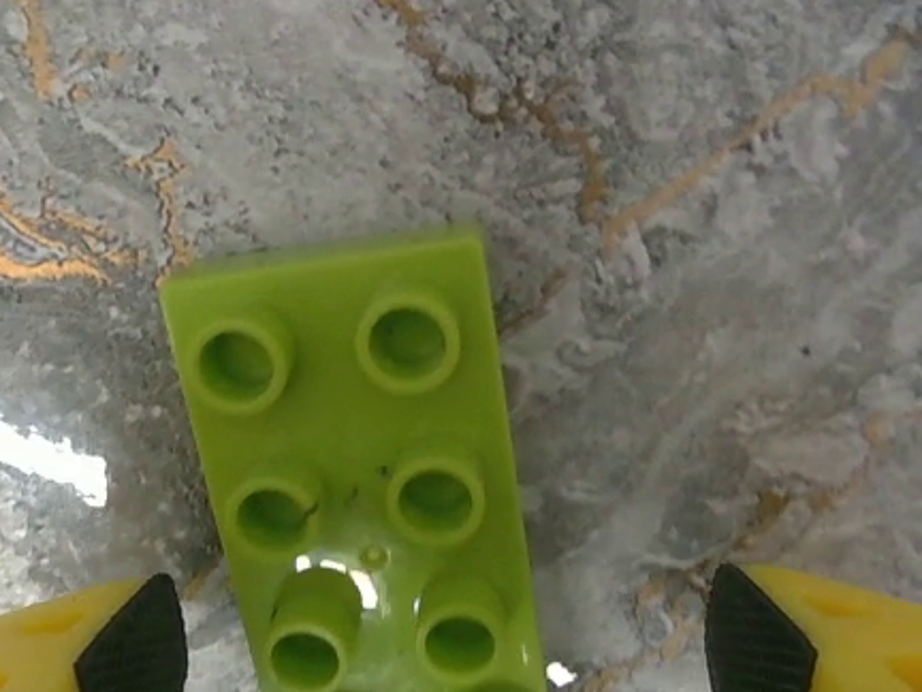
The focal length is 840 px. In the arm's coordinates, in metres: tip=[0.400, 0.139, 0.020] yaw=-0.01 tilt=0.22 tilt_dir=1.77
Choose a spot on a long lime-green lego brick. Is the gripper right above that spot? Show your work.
Long lime-green lego brick: at (368, 530)
Going straight down, the gripper lands at: (443, 611)
Error right in the picture ~ -0.007 m
Error up in the picture ~ 0.014 m
Picture right, in the arm's axes = (cos(yaw), sin(yaw)) = (cos(-0.01), sin(-0.01)) = (1.000, -0.010)
Picture up, in the arm's axes = (-sin(yaw), cos(yaw)) = (0.010, 1.000)
Move = error right * picture right + error up * picture up = -0.007 * (1.000, -0.010) + 0.014 * (0.010, 1.000) = (-0.007, 0.014) m
Goal = tip + move = (0.400, 0.139) + (-0.007, 0.014) = (0.393, 0.153) m
Distance to move = sqrt((-0.007)**2 + 0.014**2) = 0.016 m
Lined up (within 0.02 m)? 0.016 < 0.02, so yes
